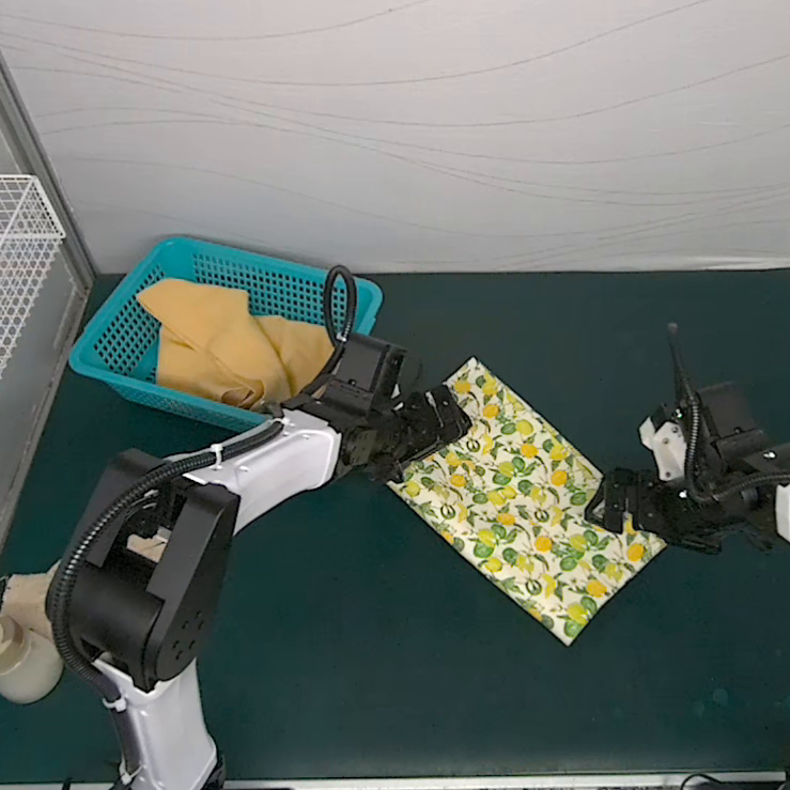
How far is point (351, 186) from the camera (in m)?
1.140
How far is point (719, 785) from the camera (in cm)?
77.4
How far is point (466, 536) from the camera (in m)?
0.923
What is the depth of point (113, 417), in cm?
106.0
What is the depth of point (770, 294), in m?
1.246
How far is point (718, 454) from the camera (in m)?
0.711
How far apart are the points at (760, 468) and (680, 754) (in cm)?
40.3
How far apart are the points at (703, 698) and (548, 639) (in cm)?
17.1
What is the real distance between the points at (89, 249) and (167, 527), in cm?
82.3
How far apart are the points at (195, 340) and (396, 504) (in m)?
0.378
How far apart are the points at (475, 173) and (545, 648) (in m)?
0.646
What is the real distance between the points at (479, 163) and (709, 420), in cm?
56.2
